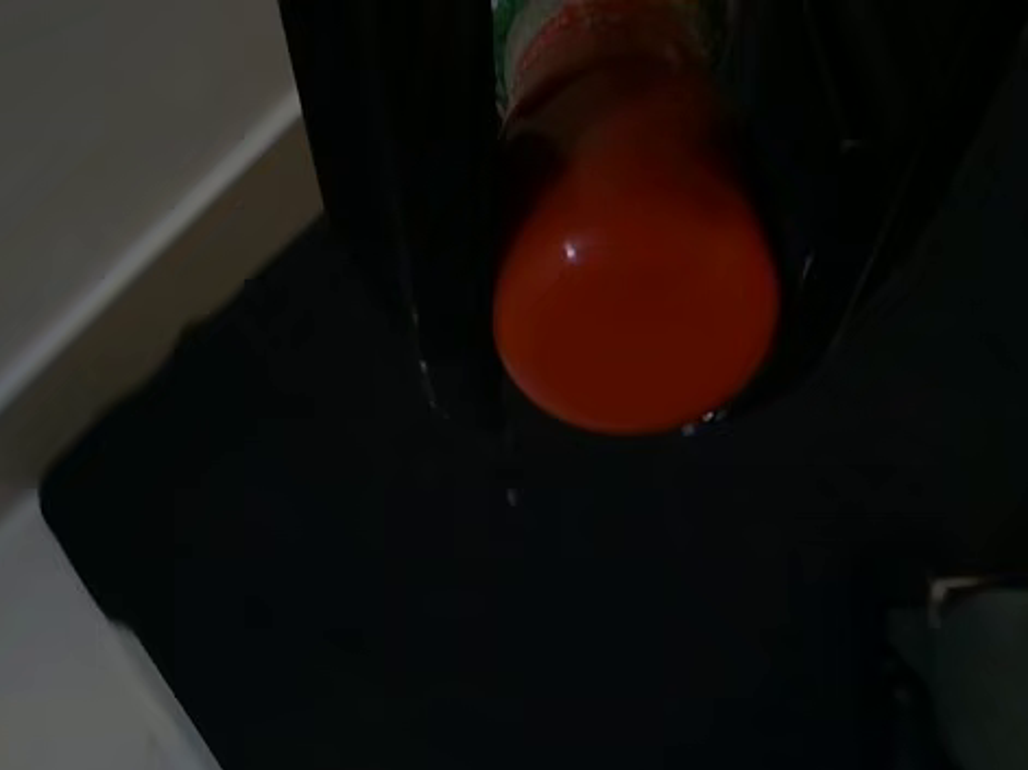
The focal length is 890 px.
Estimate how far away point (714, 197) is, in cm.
7.0
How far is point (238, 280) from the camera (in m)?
0.41
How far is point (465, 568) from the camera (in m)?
0.36
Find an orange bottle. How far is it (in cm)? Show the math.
Position in the image: (638, 295)
Edges: (514, 217), (756, 217)
Size in pixels = 756 - 514 = 242 px
Real size ≈ 1.9 cm
Distance from the camera = focal length × real size / size in pixels = 890 × 1.9 / 242 = 7.0 cm
